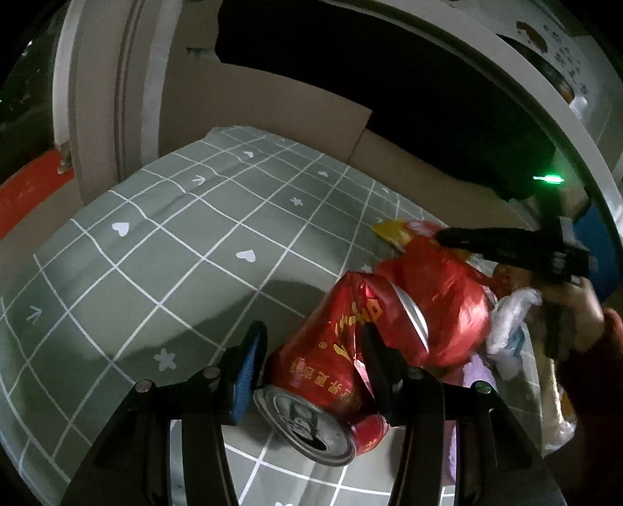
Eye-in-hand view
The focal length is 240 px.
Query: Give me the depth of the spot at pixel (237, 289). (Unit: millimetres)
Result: approximately 153 millimetres
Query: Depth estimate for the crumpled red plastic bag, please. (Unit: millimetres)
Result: approximately 153 millimetres
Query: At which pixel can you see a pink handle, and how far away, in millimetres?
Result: I'd need a view that shows the pink handle, and this one doesn't.
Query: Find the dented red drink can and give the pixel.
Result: (331, 369)
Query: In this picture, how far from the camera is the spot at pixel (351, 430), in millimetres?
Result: approximately 75 millimetres
